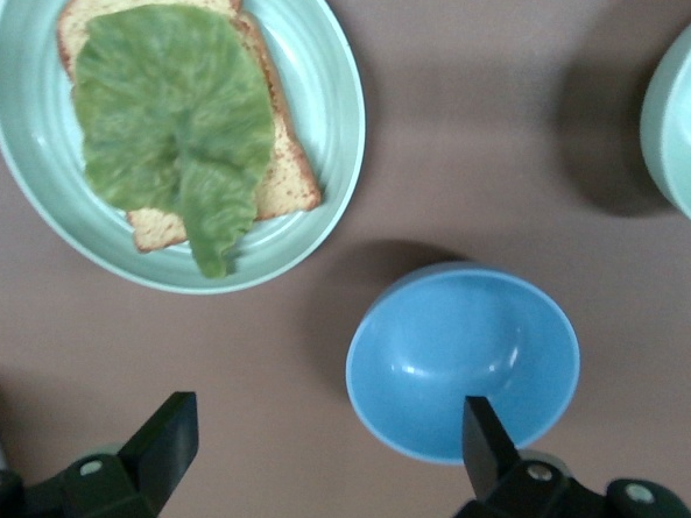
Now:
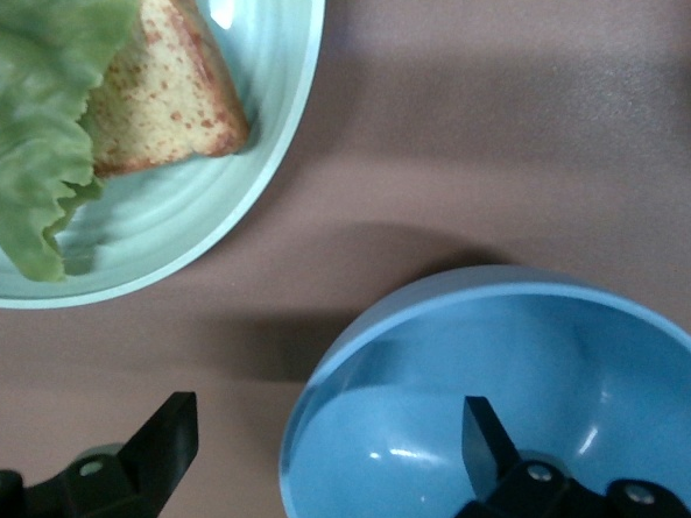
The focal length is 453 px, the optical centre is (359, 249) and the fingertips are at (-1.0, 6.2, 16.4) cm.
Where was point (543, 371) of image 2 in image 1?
[488, 318]
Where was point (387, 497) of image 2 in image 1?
[401, 394]
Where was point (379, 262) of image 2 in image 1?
[393, 260]
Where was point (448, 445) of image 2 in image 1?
[434, 365]
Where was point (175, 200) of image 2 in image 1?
[280, 231]
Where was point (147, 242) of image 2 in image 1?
[265, 255]
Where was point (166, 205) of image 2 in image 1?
[275, 234]
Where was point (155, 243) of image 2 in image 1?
[270, 255]
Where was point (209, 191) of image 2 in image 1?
[300, 226]
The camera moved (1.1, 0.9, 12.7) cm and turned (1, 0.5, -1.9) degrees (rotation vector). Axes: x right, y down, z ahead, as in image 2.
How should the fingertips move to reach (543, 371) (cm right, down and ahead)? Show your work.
Match in image 1: (488, 318)
Lens distortion: small
Corrected for the turn = (488, 318) rotated by (-1, -0.5, 1.9) degrees = (482, 330)
Shift in x = 482 - 543 = -61 px
Pixels from centre = 482 - 359 = 123 px
Depth = (focal length · move right - pixels from centre · move ahead) / shift = (453 · 1.1 - 123 · 12.7) / (-61) = (498.3 - 1562.1) / (-61) = -1063.8 / (-61) = 17.4 cm
Right of the camera = (x - centre x) · depth / focal length = (543 - 359) · 17.4 / 453 = 7.1 cm
Down from the camera = (y - centre y) · depth / focal length = (371 - 249) · 17.4 / 453 = 4.7 cm
From the fingertips = (right, down, depth) - fingertips = (7.1, 4.7, 17.4) - (-1.0, 6.2, 16.4) = (8.1, -1.5, 1.0) cm
Between the fingers? no
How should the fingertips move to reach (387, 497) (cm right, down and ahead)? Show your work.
Match in image 1: (401, 394)
Lens distortion: small
Corrected for the turn = (401, 394) rotated by (-1, -0.5, 1.9) degrees = (392, 404)
Shift in y = 404 - 497 = -93 px
Pixels from centre = 404 - 249 = 155 px
Depth = (focal length · move down - pixels from centre · move ahead) / shift = (453 · 0.9 - 155 · 12.7) / (-93) = (407.7 - 1968.5) / (-93) = -1560.8 / (-93) = 16.8 cm
Right of the camera = (x - centre x) · depth / focal length = (387 - 359) · 16.8 / 453 = 1.0 cm
Down from the camera = (y - centre y) · depth / focal length = (497 - 249) · 16.8 / 453 = 9.2 cm
From the fingertips = (right, down, depth) - fingertips = (1.0, 9.2, 16.8) - (-1.0, 6.2, 16.4) = (2.0, 3.0, 0.4) cm
Between the fingers? no
